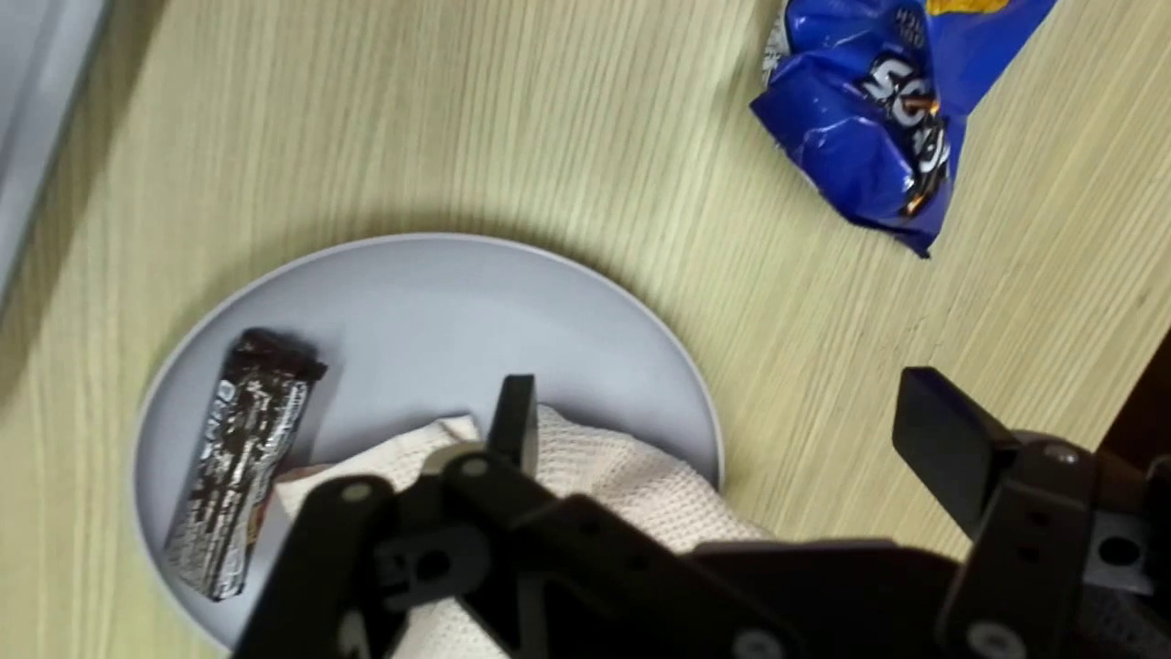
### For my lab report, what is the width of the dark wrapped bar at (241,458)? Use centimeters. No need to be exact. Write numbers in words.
Three centimetres

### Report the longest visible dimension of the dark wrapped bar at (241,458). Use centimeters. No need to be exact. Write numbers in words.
Twelve centimetres

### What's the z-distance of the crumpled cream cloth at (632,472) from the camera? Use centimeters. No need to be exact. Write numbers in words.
Thirty-one centimetres

